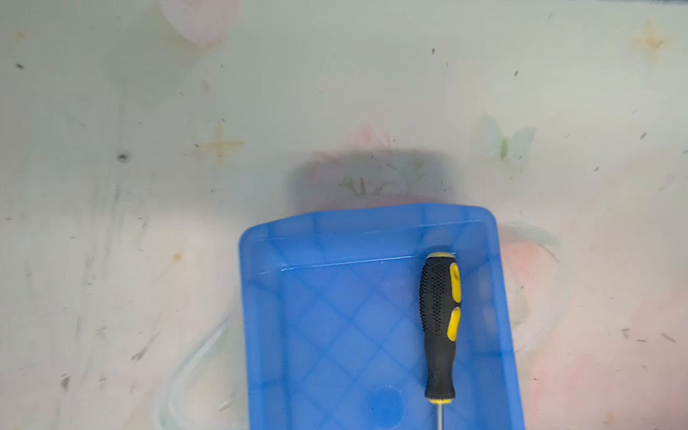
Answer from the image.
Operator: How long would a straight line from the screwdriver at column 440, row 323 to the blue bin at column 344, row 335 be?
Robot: Approx. 0.062 m
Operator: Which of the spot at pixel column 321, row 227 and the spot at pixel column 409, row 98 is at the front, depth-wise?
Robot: The spot at pixel column 321, row 227
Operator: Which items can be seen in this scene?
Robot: A blue plastic tray, a screwdriver with a black and yellow handle, and a pale patterned surface are in view.
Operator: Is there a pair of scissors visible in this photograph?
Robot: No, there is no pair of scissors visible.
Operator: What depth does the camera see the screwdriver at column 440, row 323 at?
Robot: Approx. 0.233 m
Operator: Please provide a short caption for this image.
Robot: Screwdriver in a blue plastic tray
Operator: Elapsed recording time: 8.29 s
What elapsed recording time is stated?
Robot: 8.29 s
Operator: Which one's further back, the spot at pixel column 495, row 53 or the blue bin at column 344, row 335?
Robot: The spot at pixel column 495, row 53
